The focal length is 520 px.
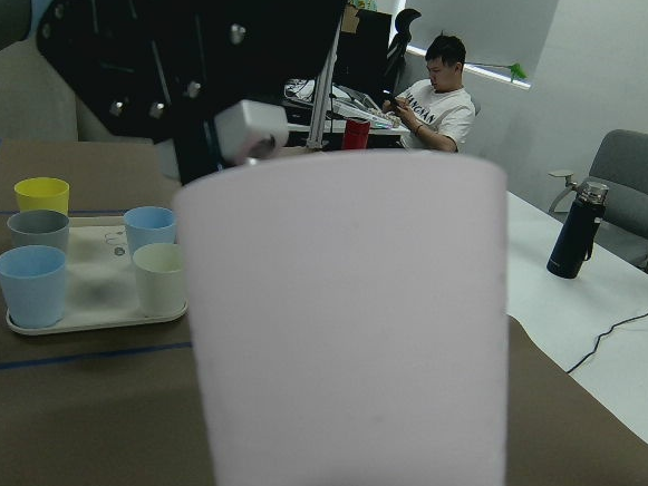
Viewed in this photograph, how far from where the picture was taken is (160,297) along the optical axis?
687mm

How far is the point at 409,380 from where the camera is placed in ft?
0.430

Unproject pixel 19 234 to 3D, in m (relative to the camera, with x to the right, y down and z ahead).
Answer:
(-0.394, -0.011, 0.660)

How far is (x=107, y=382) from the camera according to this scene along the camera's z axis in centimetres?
57.7

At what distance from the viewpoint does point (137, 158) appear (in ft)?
3.947

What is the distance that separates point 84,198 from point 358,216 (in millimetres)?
968

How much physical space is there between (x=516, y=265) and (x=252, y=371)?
1.218m

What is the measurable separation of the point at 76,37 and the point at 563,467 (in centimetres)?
61.8

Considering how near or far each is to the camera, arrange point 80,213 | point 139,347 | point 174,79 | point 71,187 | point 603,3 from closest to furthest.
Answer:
point 174,79, point 139,347, point 80,213, point 71,187, point 603,3

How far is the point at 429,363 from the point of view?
0.132 metres

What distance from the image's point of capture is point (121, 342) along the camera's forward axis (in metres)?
0.639

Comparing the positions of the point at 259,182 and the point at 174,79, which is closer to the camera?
the point at 259,182

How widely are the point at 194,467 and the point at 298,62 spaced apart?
446 millimetres

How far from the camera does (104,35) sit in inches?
7.47

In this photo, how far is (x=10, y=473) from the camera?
46.1 cm

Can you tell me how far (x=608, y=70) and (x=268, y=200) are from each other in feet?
10.045

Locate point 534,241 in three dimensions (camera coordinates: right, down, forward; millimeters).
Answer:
(570, -5, 1404)

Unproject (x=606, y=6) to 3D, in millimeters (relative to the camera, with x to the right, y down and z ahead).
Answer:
(1451, -1220, 2662)

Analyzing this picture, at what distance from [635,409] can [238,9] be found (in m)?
0.935

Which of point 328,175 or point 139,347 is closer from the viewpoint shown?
point 328,175

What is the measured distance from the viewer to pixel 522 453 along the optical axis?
0.585 m

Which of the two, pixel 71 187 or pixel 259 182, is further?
pixel 71 187

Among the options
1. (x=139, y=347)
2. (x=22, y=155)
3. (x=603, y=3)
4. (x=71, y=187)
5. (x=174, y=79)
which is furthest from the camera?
(x=603, y=3)
